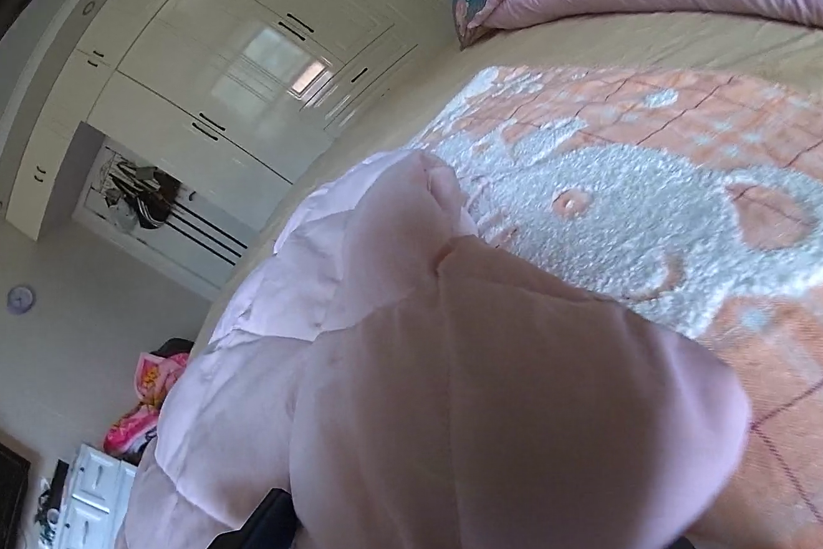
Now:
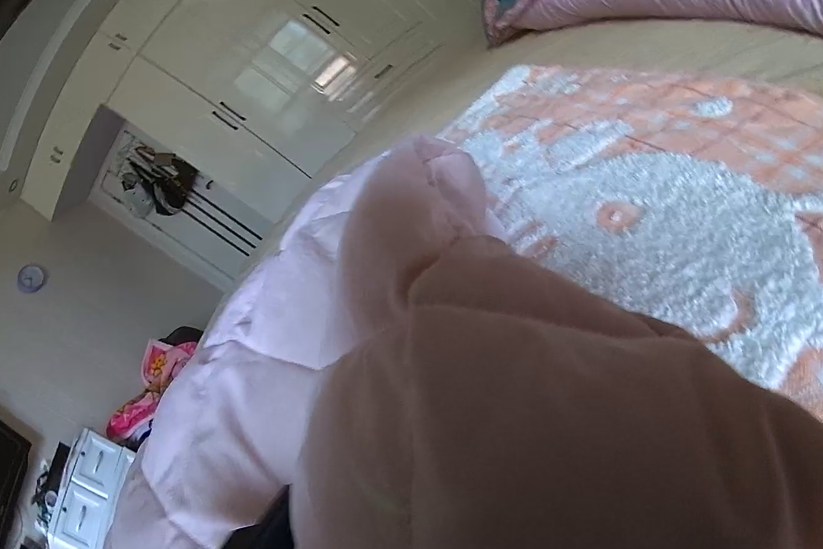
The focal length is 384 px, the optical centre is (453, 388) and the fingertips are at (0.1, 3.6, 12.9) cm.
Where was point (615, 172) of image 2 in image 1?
[570, 165]
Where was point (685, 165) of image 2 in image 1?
[631, 154]
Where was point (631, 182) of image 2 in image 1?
[583, 173]
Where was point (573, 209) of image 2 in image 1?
[533, 200]
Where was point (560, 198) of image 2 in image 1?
[522, 191]
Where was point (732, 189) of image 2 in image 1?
[671, 171]
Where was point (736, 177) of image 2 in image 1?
[675, 160]
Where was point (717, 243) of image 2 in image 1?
[654, 219]
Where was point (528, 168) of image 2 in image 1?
[495, 165]
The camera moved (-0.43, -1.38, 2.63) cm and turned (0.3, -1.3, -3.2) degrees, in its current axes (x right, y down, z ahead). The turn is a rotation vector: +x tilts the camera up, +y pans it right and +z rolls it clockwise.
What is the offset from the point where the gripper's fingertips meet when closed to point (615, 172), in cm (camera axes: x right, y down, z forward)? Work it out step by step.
In image 1: (570, 165)
Lens distortion: too large to triangulate
Estimated depth ~ 16.8 cm
Right of the camera ~ 8.6 cm
Down from the camera ~ -11.6 cm
Offset = (right, down, depth) - fingertips = (8.6, -11.6, 16.8) - (0.1, 3.6, 12.9) = (8.5, -15.2, 3.9) cm
Would closing now pinch that exact spot? no
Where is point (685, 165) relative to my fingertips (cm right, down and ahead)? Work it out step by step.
In image 1: (631, 154)
Lens distortion: too large to triangulate
Estimated depth ~ 13.7 cm
Right of the camera ~ 11.3 cm
Down from the camera ~ -10.8 cm
Offset = (right, down, depth) - fingertips = (11.3, -10.8, 13.7) - (0.1, 3.6, 12.9) = (11.2, -14.4, 0.8) cm
Would closing now pinch that exact spot? no
